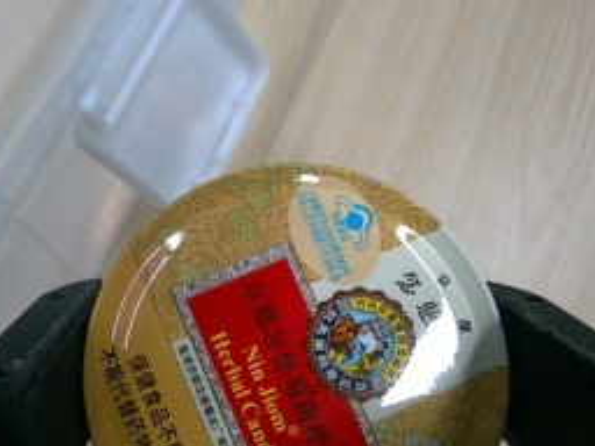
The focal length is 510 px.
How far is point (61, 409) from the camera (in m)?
0.076
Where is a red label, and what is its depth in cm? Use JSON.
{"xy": [298, 421], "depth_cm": 7.7}
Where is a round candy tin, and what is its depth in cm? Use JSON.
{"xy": [298, 375], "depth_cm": 7.7}
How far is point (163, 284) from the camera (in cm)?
7.9
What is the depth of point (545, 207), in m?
0.232
